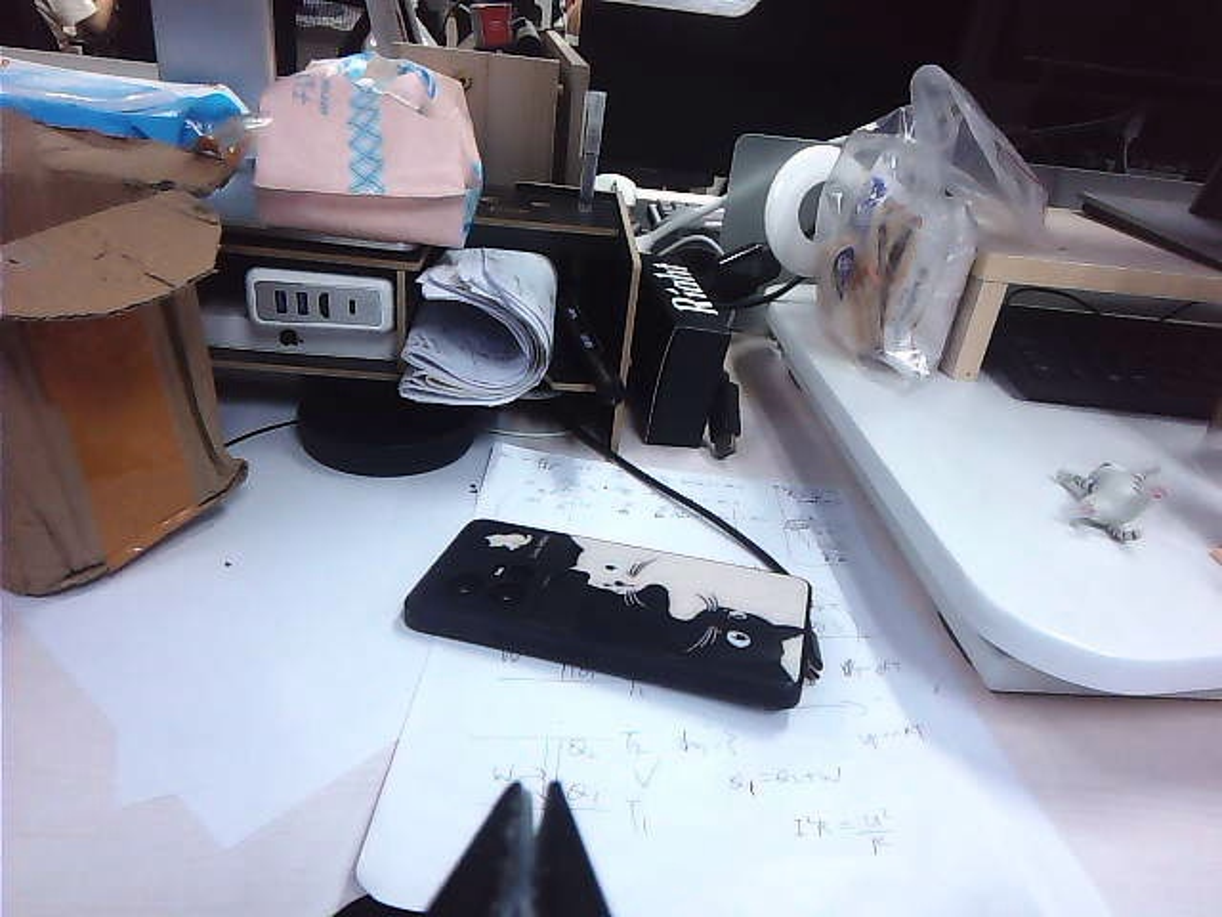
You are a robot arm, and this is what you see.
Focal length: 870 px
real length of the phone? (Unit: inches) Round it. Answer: 7 in
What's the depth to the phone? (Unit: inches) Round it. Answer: 14 in
